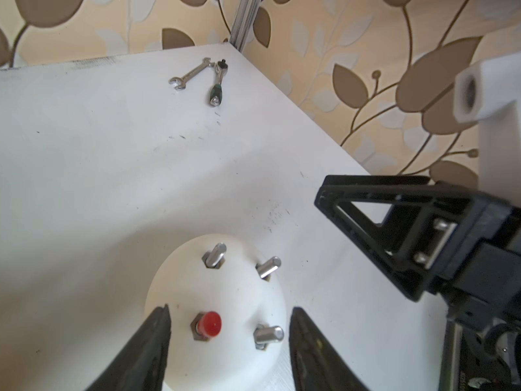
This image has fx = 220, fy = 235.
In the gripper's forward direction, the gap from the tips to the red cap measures 1.6 cm.
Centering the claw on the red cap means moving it 1.1 cm left and 2.7 cm down.
